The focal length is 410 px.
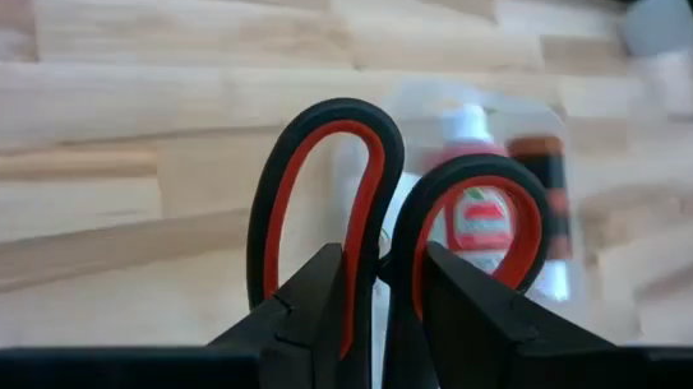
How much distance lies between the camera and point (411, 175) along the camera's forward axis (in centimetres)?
30.7

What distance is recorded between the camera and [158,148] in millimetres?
229

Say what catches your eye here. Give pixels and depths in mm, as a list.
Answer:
- red-handled scissors (329, 119): 98 mm

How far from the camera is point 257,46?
26.5 centimetres

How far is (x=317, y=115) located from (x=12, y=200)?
182mm

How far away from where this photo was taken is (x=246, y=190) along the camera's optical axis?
0.814 feet

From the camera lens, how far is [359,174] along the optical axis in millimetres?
285

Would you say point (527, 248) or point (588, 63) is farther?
point (588, 63)

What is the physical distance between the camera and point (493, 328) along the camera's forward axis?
64mm

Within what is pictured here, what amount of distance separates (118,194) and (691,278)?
0.591 meters

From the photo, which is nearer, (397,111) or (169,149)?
(169,149)

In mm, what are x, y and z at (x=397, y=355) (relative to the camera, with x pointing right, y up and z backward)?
(13, -40, -104)

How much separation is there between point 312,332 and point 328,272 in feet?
0.080

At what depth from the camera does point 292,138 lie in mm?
99

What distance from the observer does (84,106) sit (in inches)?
8.45

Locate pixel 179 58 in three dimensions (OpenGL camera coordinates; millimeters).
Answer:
(-99, 81, -241)

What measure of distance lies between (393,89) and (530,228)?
0.220 meters

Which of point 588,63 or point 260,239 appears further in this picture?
point 588,63
